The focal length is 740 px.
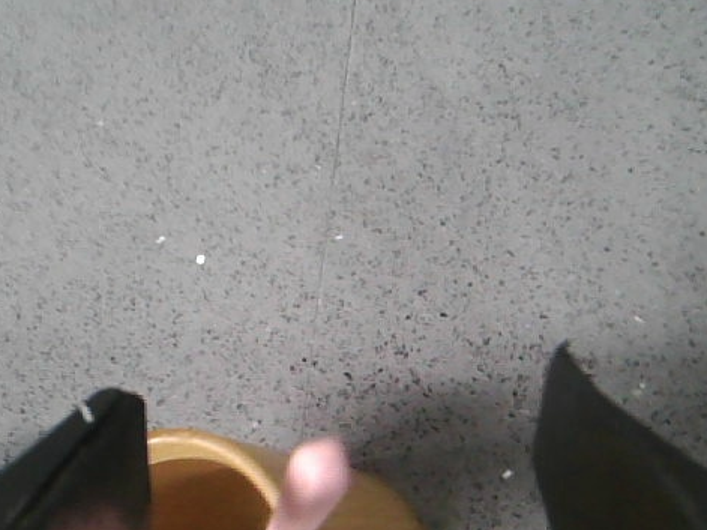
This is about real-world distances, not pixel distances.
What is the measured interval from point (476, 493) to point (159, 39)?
0.314 metres

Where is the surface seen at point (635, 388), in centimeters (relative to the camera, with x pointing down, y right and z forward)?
(4.6, 10.7, 28.9)

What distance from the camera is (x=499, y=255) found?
324 millimetres

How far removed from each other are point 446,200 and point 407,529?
14.4 centimetres

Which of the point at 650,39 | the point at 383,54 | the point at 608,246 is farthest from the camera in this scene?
the point at 383,54

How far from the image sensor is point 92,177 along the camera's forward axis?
421mm

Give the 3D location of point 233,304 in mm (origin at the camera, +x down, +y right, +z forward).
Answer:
(19, -59, 361)

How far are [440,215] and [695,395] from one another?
0.411 ft

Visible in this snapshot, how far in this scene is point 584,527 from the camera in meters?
0.099

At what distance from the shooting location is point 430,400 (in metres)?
0.313

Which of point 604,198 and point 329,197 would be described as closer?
point 604,198

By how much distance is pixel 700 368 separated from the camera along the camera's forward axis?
0.284 meters

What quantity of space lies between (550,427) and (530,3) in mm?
299

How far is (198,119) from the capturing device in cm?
40.9

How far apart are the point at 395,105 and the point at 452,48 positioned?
0.131 feet

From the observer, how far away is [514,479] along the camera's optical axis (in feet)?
0.959

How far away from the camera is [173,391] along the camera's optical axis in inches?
14.00

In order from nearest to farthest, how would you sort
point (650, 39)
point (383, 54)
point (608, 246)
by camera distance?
point (608, 246) < point (650, 39) < point (383, 54)

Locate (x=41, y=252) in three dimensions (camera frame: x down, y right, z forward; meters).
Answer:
(-0.007, -0.177, 0.415)

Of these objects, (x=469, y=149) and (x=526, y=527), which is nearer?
(x=526, y=527)

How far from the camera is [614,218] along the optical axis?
31.3 cm

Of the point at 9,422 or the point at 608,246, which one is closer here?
the point at 608,246

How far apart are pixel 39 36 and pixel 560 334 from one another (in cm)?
38.3
